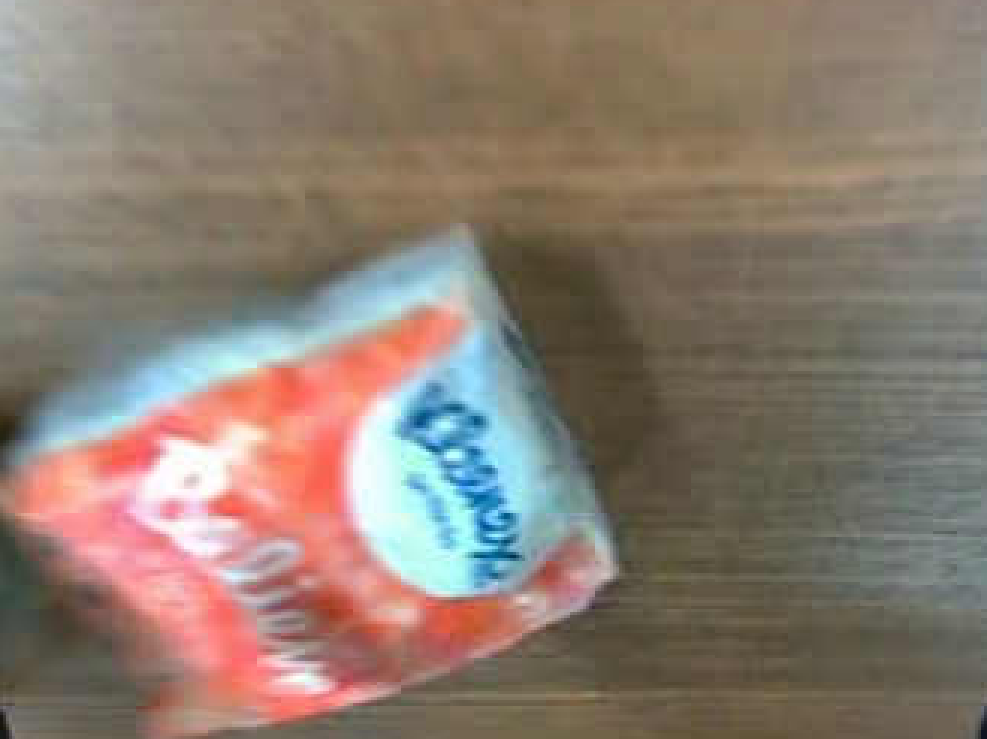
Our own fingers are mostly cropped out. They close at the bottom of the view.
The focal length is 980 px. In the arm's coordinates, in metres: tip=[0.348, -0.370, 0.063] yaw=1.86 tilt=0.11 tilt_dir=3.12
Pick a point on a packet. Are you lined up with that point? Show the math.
Packet: pixel (300, 484)
Going straight down, the gripper lands at: (485, 543)
Offset right in the image ≈ -0.023 m
Offset up in the image ≈ 0.009 m
Image right, in the arm's axes = (cos(yaw), sin(yaw)) = (cos(1.86), sin(1.86)) = (-0.285, 0.958)
Image up, in the arm's axes = (-sin(yaw), cos(yaw)) = (-0.958, -0.285)
Move = offset right * image right + offset up * image up = -0.023 * (-0.285, 0.958) + 0.009 * (-0.958, -0.285) = (-0.002, -0.025) m
New position = tip + move = (0.348, -0.370) + (-0.002, -0.025) = (0.346, -0.395) m
Length of the move = sqrt((-0.002)^2 + (-0.025)^2) = 0.025 m
Lined up (within 0.02 m)? 0.025 >= 0.02, so no
